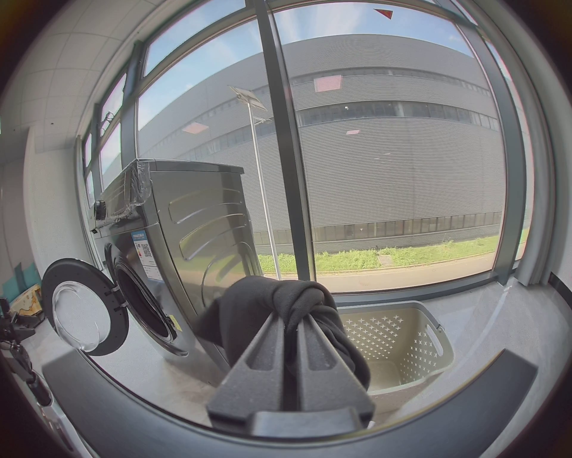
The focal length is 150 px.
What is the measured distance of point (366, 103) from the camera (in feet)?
1.729

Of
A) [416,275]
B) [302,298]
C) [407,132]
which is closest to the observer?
[302,298]

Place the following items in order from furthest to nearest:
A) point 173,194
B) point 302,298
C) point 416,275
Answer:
point 416,275, point 173,194, point 302,298

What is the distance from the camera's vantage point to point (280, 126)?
1.904ft

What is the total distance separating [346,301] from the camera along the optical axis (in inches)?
32.86

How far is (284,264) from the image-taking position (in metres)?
0.893

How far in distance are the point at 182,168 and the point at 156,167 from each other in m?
0.067

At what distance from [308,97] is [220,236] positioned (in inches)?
27.26

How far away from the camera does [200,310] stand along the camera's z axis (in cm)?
31.0

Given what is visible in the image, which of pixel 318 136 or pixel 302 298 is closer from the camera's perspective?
pixel 302 298

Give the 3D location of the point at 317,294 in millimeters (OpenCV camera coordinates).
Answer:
(19, 40, 88)

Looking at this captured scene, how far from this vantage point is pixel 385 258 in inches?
29.12

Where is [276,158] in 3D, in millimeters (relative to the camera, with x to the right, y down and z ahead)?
(-48, -346, 728)

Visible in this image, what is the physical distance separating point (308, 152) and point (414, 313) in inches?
29.55

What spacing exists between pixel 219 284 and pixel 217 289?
16 mm

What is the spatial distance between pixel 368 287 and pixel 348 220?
1.501 feet

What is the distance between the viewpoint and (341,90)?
20.79 inches

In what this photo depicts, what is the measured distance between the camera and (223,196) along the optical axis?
1.470 feet

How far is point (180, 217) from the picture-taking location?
29.2 centimetres

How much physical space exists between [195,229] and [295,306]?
0.337 m

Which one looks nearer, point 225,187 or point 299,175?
point 225,187

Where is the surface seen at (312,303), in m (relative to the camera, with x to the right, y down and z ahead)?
(0.015, 0.043, 0.082)
